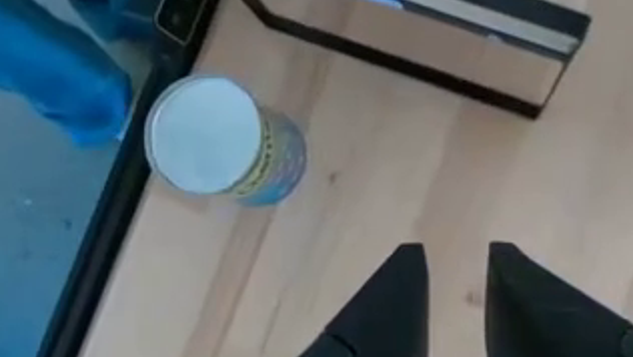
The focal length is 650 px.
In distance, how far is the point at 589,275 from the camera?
0.402m

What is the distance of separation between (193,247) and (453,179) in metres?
0.187

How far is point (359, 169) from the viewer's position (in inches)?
17.54

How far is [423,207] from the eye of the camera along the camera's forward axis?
43.2 centimetres

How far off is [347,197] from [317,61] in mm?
99

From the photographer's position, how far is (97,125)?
1.214 metres

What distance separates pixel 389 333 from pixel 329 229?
376mm

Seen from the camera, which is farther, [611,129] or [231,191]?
[611,129]

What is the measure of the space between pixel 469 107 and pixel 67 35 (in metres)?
0.746

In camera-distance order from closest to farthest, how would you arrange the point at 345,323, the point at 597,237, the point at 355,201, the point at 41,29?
the point at 345,323 → the point at 597,237 → the point at 355,201 → the point at 41,29

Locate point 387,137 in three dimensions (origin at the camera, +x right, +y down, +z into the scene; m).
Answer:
(0.050, -0.028, 0.443)

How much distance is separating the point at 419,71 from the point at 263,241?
0.159m

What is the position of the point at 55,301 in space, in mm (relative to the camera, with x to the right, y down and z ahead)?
(-526, 250, 1395)

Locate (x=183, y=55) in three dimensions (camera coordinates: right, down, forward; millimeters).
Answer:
(-93, -89, 476)

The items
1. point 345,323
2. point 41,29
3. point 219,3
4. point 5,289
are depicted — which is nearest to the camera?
point 345,323

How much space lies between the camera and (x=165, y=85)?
18.91 inches

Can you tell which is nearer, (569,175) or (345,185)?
(569,175)

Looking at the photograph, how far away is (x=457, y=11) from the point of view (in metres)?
0.288

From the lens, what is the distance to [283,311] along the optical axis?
0.448 meters

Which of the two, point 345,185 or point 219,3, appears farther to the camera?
point 219,3

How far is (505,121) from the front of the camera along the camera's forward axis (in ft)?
1.394

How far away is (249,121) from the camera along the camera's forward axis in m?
0.360

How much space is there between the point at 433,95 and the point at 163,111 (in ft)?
0.586
